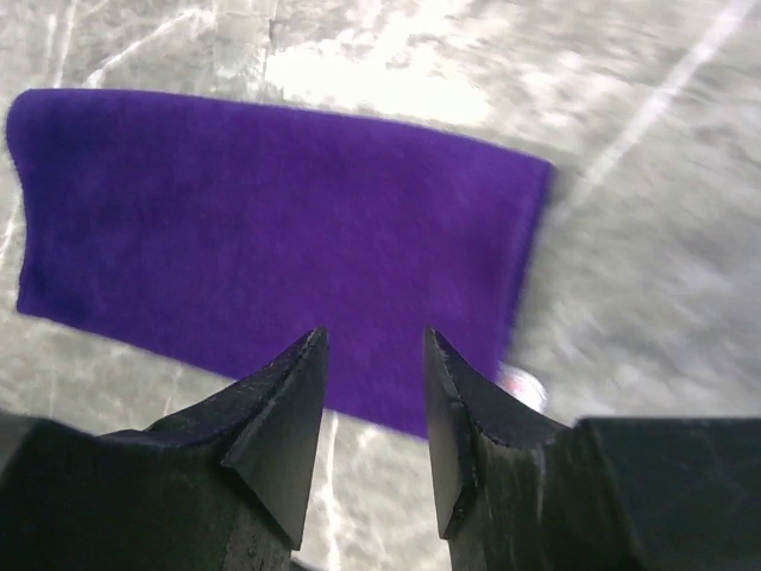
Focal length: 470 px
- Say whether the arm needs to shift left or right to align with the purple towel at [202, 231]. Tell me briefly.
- The purple towel? left.
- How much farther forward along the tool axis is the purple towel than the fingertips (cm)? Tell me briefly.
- The purple towel: 11.0 cm.
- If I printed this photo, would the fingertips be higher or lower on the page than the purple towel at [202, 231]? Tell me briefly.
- In the photo, the fingertips appear lower than the purple towel at [202, 231].
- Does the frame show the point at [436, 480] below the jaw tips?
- Yes.
